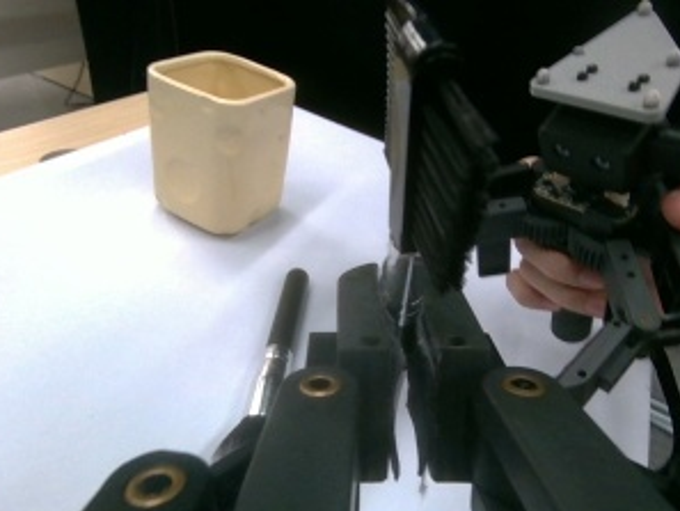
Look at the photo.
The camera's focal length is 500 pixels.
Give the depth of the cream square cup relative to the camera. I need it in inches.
Roughly 13.3 in.
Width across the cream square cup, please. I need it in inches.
I'd put it at 3.7 in.
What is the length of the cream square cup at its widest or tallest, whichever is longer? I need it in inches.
around 5.4 in
